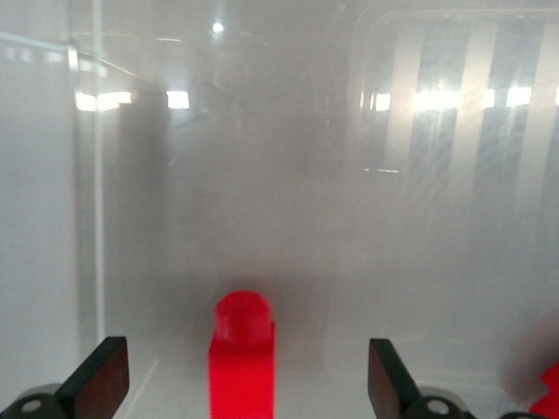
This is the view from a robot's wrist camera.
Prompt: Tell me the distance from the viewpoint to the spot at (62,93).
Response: 20.0 cm

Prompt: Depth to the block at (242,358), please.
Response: 18.6 cm

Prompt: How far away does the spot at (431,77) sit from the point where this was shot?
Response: 19.6 cm

